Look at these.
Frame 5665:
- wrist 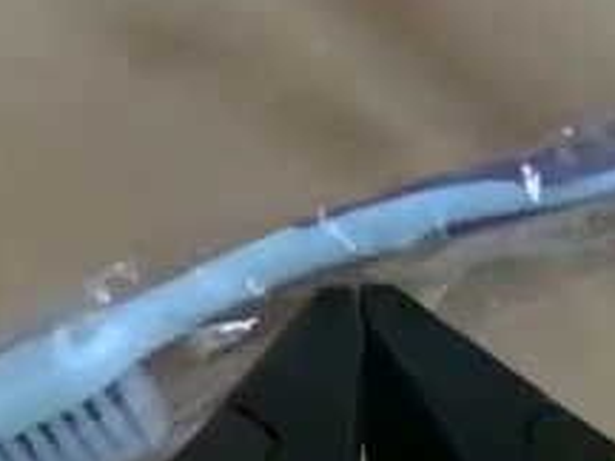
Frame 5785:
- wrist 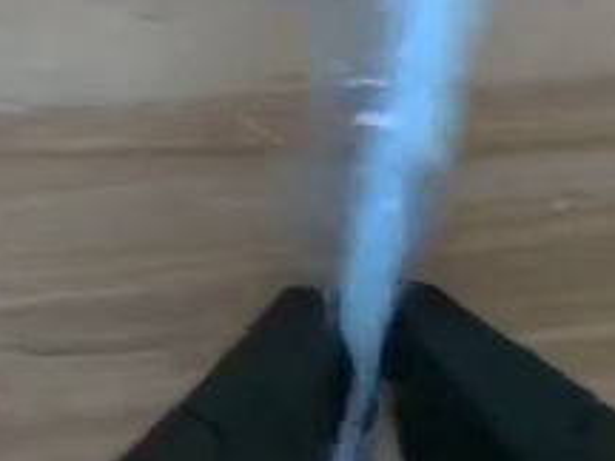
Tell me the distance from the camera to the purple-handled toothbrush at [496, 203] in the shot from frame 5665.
About 11.1 cm
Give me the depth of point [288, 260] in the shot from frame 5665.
About 10.7 cm
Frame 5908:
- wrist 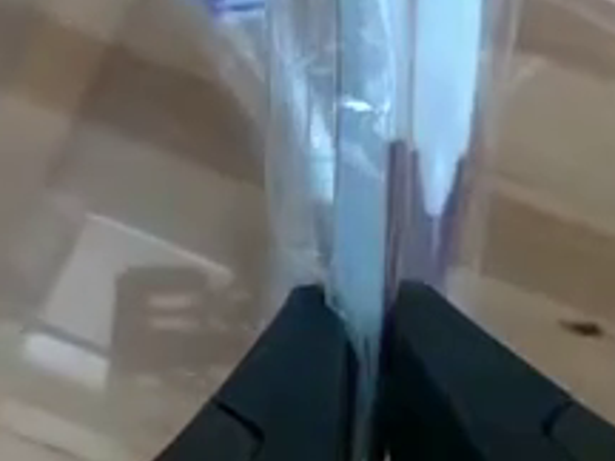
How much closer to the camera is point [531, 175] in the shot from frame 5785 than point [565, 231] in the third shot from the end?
2.3 cm
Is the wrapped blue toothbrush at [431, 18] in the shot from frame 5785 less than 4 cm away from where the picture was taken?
No
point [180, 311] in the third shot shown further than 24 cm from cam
No
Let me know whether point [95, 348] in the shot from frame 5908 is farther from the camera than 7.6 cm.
Yes
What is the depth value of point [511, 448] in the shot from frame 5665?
About 6.8 cm
